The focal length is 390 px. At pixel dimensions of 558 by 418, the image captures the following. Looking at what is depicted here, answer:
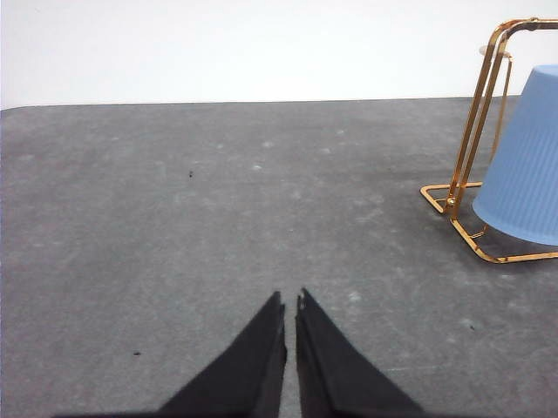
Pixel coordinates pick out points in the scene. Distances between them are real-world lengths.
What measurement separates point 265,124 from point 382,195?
26.0 cm

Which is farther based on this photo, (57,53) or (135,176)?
(57,53)

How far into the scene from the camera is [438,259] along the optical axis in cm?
33.1

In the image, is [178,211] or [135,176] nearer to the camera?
[178,211]

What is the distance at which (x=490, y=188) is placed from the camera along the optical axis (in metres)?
0.30

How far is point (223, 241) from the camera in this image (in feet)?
1.14

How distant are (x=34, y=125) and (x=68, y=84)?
4.30 inches

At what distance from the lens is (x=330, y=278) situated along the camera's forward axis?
31.0 cm

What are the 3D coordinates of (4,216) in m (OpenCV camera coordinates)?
(-0.273, 0.008, 0.380)

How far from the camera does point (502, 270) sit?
1.051ft

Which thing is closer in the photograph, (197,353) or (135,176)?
(197,353)

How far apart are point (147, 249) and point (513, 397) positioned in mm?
282

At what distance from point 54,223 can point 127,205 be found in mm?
65

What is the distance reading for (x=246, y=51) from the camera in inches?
26.09

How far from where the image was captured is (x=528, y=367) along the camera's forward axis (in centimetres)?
24.2

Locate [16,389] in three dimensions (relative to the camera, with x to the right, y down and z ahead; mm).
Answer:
(-157, 104, 225)

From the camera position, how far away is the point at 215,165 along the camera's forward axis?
48.1cm
